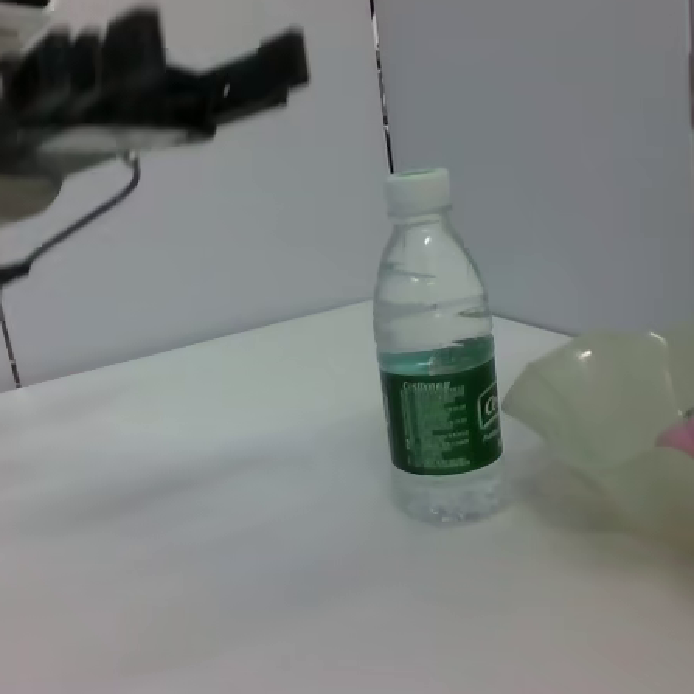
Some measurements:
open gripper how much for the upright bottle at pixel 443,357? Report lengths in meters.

Around 0.057 m across.

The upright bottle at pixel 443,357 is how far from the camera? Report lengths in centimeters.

The upright bottle at pixel 443,357 sits about 45.0 cm away.

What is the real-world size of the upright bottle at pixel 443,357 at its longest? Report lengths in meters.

close to 0.177 m

